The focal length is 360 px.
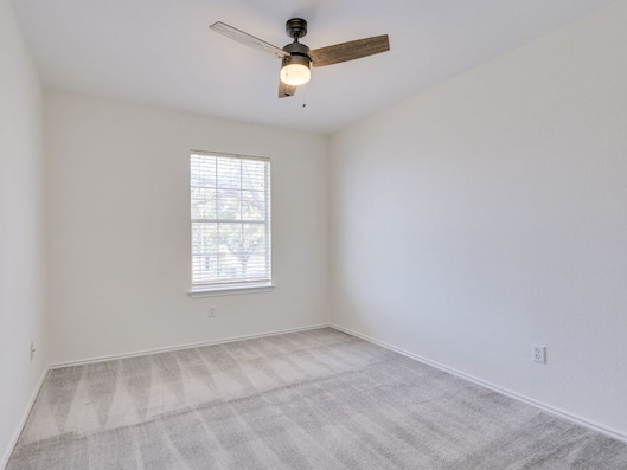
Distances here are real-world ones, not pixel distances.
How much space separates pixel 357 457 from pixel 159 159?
3.20 m

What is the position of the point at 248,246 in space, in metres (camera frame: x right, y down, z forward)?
(-0.78, 0.14, 4.24)

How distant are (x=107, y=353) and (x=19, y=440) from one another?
1397 millimetres

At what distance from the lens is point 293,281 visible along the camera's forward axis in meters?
4.53

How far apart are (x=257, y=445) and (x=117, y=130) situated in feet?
10.2

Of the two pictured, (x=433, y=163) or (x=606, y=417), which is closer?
(x=606, y=417)

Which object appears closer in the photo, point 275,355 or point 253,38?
point 253,38

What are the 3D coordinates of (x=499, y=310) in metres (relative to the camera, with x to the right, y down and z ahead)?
(1.41, 0.58, 2.85)

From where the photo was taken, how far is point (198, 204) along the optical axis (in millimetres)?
3920

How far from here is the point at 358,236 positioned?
14.2 ft

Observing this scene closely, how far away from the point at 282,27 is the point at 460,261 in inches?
90.0

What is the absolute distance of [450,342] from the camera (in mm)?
3235

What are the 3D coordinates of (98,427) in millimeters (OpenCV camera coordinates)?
(-1357, 1219, 2207)

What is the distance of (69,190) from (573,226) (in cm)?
407

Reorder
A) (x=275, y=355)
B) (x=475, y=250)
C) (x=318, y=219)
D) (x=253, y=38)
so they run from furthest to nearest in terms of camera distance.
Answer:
(x=318, y=219)
(x=275, y=355)
(x=475, y=250)
(x=253, y=38)

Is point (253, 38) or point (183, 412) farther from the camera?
point (183, 412)

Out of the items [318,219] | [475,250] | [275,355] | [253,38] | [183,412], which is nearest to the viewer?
[253,38]

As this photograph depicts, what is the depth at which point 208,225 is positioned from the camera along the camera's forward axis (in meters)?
3.98

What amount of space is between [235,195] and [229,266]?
2.72 feet

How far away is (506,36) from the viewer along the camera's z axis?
2529mm

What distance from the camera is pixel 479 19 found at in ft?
7.62

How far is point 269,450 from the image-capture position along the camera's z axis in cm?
204

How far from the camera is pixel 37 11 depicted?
6.76 ft
